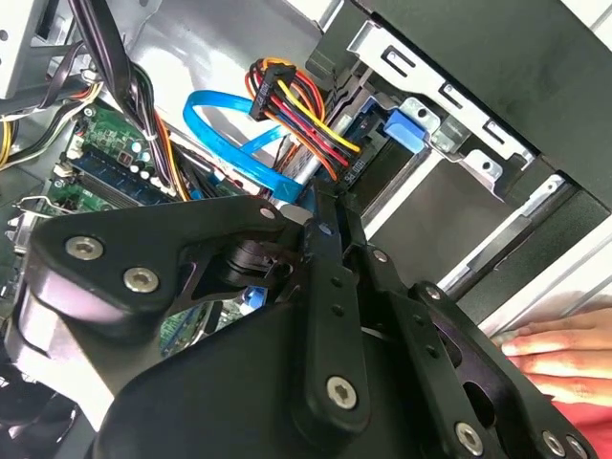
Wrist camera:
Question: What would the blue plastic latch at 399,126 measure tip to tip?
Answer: Looks like 16 mm.

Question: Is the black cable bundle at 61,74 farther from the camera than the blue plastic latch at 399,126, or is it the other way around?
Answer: The black cable bundle is further away.

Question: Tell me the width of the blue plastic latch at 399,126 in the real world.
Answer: 10 mm, roughly.

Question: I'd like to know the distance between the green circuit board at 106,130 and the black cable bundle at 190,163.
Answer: roughly 92 mm

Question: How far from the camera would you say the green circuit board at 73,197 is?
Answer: Approximately 324 mm.

